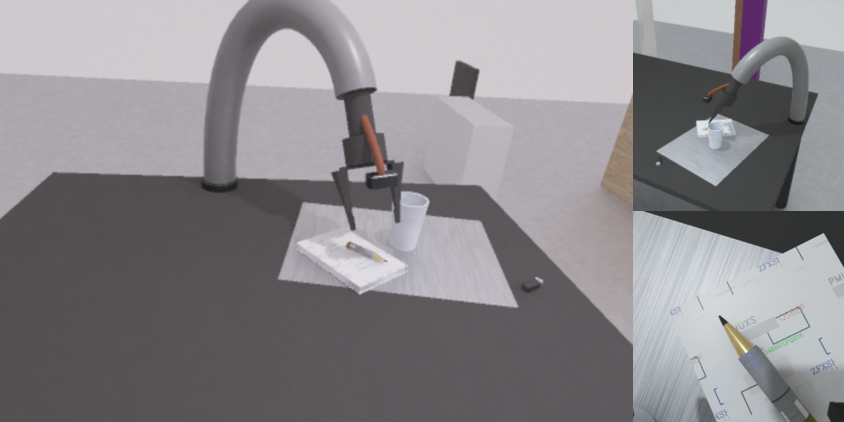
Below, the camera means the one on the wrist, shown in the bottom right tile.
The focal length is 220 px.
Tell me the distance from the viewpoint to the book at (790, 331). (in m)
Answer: about 0.146 m
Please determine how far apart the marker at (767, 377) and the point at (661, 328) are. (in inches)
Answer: about 3.6 in
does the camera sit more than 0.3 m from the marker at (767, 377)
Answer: no
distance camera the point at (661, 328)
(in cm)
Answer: about 16.8 cm
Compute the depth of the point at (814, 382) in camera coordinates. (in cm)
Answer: about 14.1 cm
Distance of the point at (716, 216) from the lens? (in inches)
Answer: about 6.9 in
